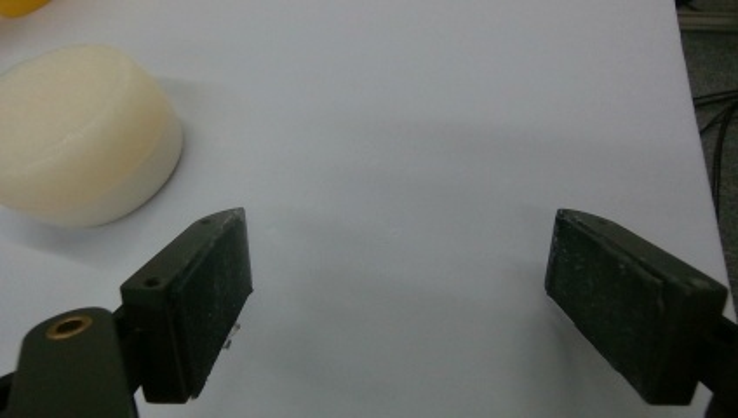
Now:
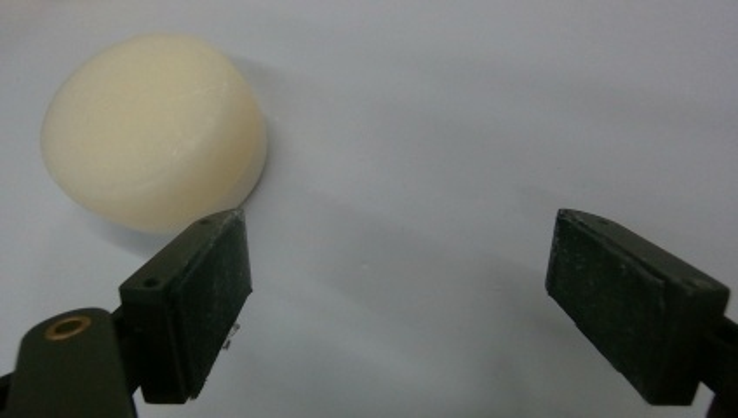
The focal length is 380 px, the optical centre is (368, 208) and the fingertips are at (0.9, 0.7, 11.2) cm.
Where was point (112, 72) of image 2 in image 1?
[26, 77]
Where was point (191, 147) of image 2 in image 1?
[89, 128]
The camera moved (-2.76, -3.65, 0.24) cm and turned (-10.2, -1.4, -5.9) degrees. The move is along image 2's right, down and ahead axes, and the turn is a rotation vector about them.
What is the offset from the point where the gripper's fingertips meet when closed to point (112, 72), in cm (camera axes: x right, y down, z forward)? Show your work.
Match in image 1: (26, 77)
Lens distortion: small
With the camera's turn undone = (26, 77) rotated by (10.2, 1.4, 5.9) degrees = (32, -38)
Parallax in y = -38 - 72 = -110 px
Pixels from centre = -38 - 208 = -246 px
Depth = (focal length * move down - pixels from centre * move ahead) / parallax = (380 * (-3.65) - (-246) * 0.24) / (-110) = (-1387 - (-59.04)) / (-110) = -1327.96 / (-110) = 12.1 cm
Right of the camera ≈ -8.3 cm
Down from the camera ≈ -4.4 cm
From the fingertips = (right, down, depth) - fingertips = (-8.3, -4.4, 12.1) - (0.9, 0.7, 11.2) = (-9.2, -5.1, 0.9) cm
Would the fingertips close on that exact spot? no
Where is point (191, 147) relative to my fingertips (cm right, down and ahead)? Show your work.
Match in image 1: (89, 128)
Lens distortion: small
With the camera's turn undone = (89, 128) rotated by (10.2, 1.4, 5.9) degrees = (100, 26)
Parallax in y = 26 - 147 = -121 px
Pixels from centre = 26 - 208 = -182 px
Depth = (focal length * move down - pixels from centre * move ahead) / parallax = (380 * (-3.65) - (-182) * 0.24) / (-121) = (-1387 - (-43.68)) / (-121) = -1343.32 / (-121) = 11.1 cm
Right of the camera = (x - centre x) * depth / focal length = (191 - 368) * 11.1 / 380 = -5.2 cm
Down from the camera = (y - centre y) * depth / focal length = (147 - 208) * 11.1 / 380 = -1.8 cm
From the fingertips = (right, down, depth) - fingertips = (-5.2, -1.8, 11.1) - (0.9, 0.7, 11.2) = (-6.1, -2.5, -0.1) cm
Would the fingertips close on that exact spot? no
